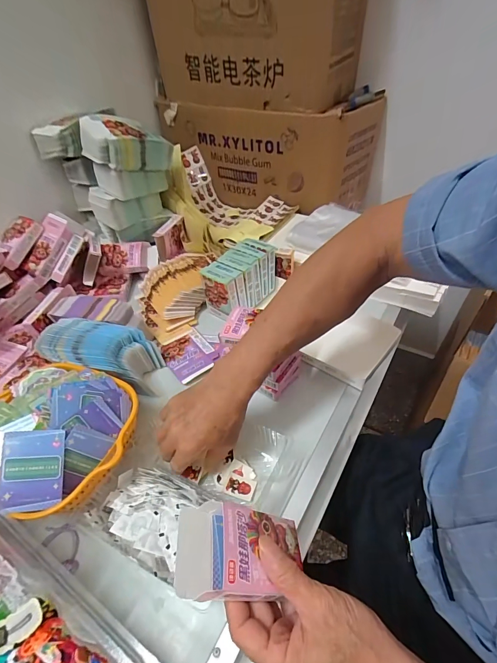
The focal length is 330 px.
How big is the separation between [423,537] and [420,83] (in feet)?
3.55

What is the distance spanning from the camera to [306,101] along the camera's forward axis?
1073 millimetres

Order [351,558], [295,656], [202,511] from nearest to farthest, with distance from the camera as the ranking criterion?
[295,656], [202,511], [351,558]

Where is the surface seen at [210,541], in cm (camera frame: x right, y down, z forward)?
(-3.2, 17.6, 25.0)

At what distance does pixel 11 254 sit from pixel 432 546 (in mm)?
844

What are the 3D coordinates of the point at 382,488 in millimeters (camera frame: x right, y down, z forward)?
(204, 241, 461)

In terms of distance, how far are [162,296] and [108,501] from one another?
1.341ft

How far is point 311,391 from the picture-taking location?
1.751 feet

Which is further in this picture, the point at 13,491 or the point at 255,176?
the point at 255,176

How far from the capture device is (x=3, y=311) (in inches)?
26.32

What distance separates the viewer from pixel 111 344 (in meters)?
0.52

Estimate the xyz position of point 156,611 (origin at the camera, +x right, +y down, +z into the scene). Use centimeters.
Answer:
(-10.3, 31.3, 32.3)

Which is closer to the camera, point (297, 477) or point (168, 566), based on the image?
point (168, 566)

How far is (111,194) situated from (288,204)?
0.46 metres

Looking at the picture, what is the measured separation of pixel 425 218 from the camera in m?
0.31

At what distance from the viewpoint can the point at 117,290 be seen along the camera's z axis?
751mm

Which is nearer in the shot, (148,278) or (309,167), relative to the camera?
(148,278)

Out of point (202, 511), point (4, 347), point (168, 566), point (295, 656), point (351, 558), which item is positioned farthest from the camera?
point (4, 347)

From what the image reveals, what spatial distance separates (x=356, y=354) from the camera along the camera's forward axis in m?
0.57

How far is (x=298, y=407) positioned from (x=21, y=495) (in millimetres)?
372

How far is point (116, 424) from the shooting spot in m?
0.42

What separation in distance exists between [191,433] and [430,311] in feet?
1.67

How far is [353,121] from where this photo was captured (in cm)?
87.0
